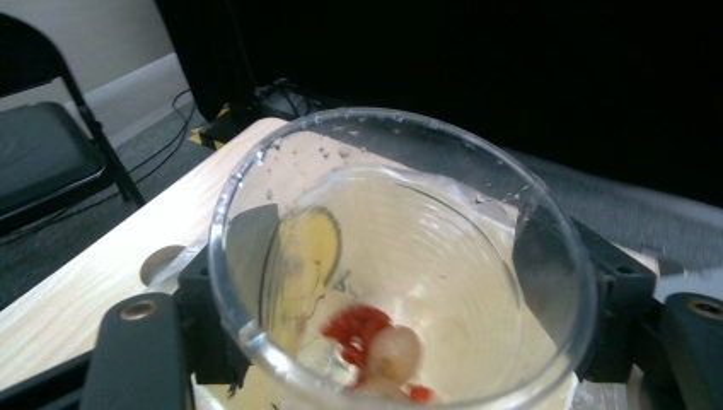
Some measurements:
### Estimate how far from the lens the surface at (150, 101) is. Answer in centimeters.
I'd estimate 171.6 centimeters.

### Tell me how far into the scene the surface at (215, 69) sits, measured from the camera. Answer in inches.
That's 56.5 inches.

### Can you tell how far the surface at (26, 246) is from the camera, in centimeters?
Roughly 120.8 centimeters from the viewpoint.

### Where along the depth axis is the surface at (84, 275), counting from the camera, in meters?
Estimated at 0.345 meters.

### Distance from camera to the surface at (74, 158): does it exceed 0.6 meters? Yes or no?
yes

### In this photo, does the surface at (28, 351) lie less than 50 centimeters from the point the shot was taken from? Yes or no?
yes

